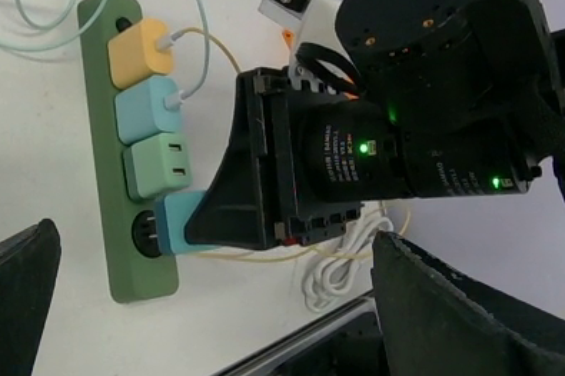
> From the gripper, is the yellow plug @ 135,56 toward the right or left edge of the image?
left
> Hey, can you tell whether the gripper is left or right of the green power strip in this picture?
right
> Should the gripper translate right or left in the image frame to increase separation from the light blue plug @ 142,113?
right
> Which is it in the photo: is the yellow plug @ 135,56 up or down from the light blue plug @ 142,113?
up
